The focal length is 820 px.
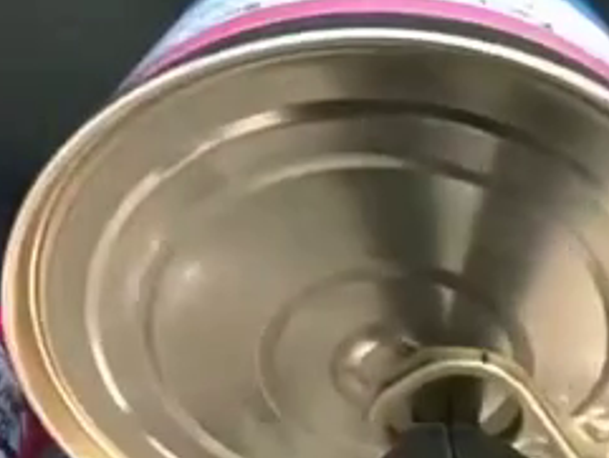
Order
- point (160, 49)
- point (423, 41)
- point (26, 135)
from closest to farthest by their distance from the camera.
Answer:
point (423, 41), point (160, 49), point (26, 135)

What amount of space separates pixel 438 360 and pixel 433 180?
2.3 cm

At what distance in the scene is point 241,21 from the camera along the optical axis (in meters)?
0.095

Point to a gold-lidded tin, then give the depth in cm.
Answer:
(375,373), 10.7 cm

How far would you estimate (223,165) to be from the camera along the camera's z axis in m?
0.100

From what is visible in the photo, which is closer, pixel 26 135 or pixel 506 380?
pixel 506 380

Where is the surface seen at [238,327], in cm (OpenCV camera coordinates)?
(-0.8, 1.3, 11.0)

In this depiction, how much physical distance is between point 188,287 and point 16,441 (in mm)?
69

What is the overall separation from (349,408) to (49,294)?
4.3 cm

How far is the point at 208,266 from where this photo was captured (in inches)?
4.21

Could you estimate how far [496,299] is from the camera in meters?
0.102

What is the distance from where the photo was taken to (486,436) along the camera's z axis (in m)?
0.093

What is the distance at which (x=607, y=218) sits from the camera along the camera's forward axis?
97 mm

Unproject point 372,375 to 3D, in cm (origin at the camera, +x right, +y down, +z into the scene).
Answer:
(0.9, 2.0, 10.7)

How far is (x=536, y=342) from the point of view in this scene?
103 millimetres

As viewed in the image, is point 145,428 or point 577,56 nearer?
point 577,56

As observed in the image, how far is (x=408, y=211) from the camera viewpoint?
0.327 ft
